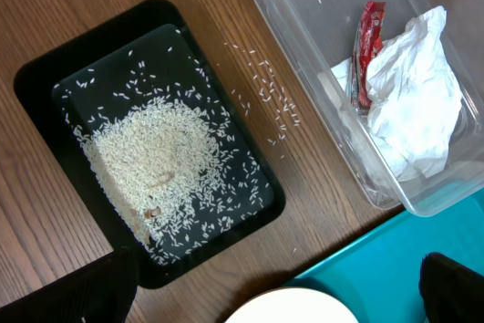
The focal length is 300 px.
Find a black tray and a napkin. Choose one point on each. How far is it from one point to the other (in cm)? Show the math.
Black tray: pixel (34, 72), depth ≈ 30.6 cm
Napkin: pixel (417, 103), depth ≈ 32.7 cm
Difference across the image ≈ 41.0 cm
Depth difference = 32.7 − 30.6 = 2.1 cm
Distance = √(difference across the image² + depth difference²) = √(41.0² + 2.1²) = 41.1 cm
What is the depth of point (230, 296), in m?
0.358
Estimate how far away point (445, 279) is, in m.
0.082
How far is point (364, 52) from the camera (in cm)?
34.2
